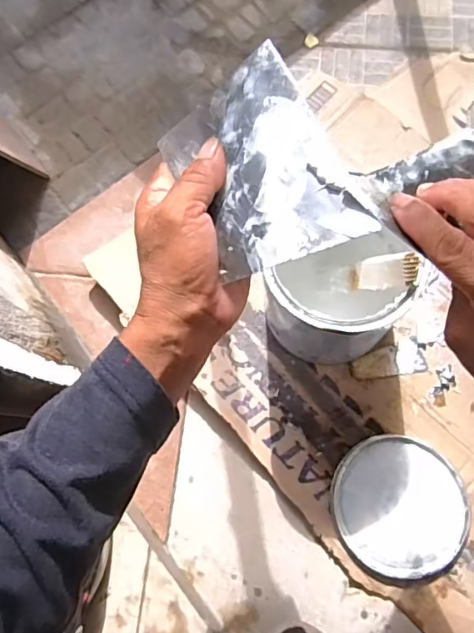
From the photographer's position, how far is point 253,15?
855 millimetres

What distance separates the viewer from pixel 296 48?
82.8cm

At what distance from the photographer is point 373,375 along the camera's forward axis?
0.689 metres

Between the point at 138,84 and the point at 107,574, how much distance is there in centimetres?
69.2

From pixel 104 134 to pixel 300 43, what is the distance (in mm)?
343

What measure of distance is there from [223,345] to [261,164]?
40.3 centimetres

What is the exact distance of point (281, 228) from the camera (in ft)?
1.037

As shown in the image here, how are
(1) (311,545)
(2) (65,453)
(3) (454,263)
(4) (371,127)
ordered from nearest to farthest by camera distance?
(3) (454,263) → (2) (65,453) → (1) (311,545) → (4) (371,127)

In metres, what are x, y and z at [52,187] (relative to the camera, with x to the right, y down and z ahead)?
(-0.277, -0.194, 0.805)

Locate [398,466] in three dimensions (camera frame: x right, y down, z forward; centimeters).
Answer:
(19.2, 17.7, 64.8)

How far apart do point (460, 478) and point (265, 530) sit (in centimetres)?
24.1

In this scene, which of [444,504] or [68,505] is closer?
[68,505]

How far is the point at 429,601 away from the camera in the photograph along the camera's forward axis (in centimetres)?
63.2

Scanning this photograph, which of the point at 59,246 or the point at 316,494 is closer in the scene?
the point at 316,494

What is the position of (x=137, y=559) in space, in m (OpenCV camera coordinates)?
(-0.112, 0.273, 0.637)

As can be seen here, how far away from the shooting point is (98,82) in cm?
84.2

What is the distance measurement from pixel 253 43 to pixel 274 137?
2.010ft

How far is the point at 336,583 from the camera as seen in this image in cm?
64.4

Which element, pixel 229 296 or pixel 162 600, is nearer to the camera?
pixel 229 296

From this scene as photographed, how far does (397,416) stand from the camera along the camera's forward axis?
0.677 meters

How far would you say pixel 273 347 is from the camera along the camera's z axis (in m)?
0.711

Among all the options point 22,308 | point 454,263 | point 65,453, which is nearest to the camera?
point 454,263

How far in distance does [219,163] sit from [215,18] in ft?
2.186
